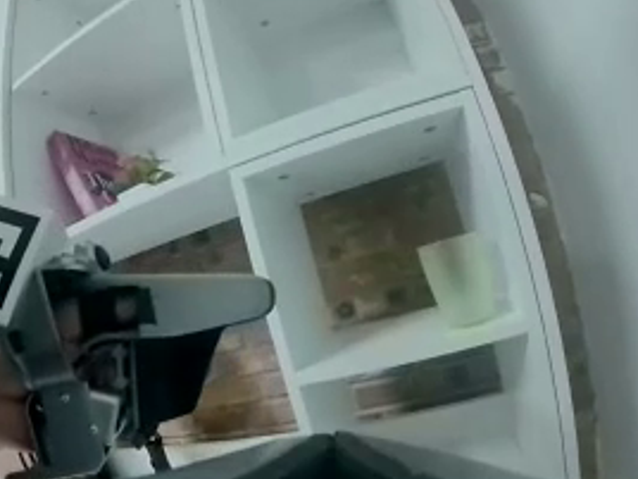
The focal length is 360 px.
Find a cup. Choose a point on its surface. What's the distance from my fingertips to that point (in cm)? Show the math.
Where the fingertips would meet: at (313, 428), depth ≈ 10.7 cm
Cup: at (460, 280), depth ≈ 37.0 cm
Ahead = object depth - fingertip depth = 37.0 - 10.7 = 26.3 cm
Right of the fingertips ≈ 14.0 cm
Down from the fingertips ≈ -3.1 cm
Total distance = √(ahead² + right² + down²) = √(26.3² + 14.0² + (-3.1)²) = 30.0 cm
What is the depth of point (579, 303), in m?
0.602
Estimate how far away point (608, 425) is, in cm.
54.0
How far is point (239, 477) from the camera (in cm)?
7.3
